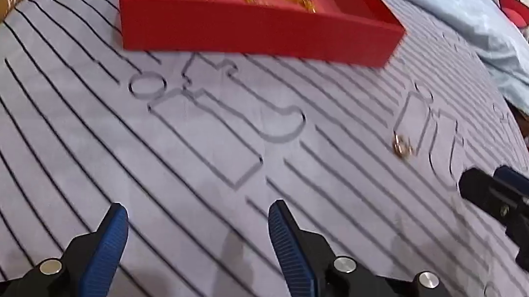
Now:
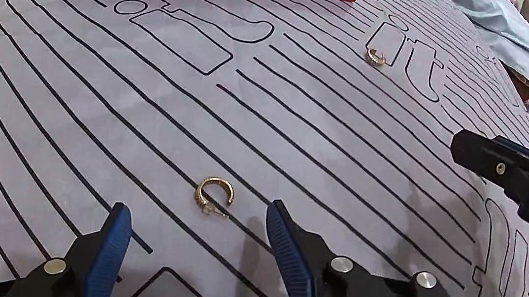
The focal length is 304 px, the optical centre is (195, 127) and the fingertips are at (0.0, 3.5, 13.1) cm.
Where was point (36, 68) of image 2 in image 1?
[45, 166]
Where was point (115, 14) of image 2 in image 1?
[130, 97]
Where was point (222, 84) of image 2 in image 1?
[252, 200]
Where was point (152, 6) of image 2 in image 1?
[172, 84]
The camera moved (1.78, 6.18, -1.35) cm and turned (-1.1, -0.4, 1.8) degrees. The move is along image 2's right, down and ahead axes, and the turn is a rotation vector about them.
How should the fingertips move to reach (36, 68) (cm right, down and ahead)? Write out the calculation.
Match in image 1: (45, 166)
Lens distortion: too large to triangulate
Estimated depth ~ 17.6 cm
Right of the camera ~ -10.4 cm
Down from the camera ~ -3.9 cm
From the fingertips = (right, down, depth) - fingertips = (-10.4, -3.9, 17.6) - (0.0, 3.5, 13.1) = (-10.4, -7.4, 4.5) cm
Would the fingertips close on that exact spot? no
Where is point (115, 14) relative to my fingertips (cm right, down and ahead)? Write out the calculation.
Match in image 1: (130, 97)
Lens distortion: too large to triangulate
Estimated depth ~ 21.1 cm
Right of the camera ~ -6.1 cm
Down from the camera ~ -8.5 cm
From the fingertips = (right, down, depth) - fingertips = (-6.1, -8.5, 21.1) - (0.0, 3.5, 13.1) = (-6.1, -12.0, 8.0) cm
Would the fingertips close on that exact spot? no
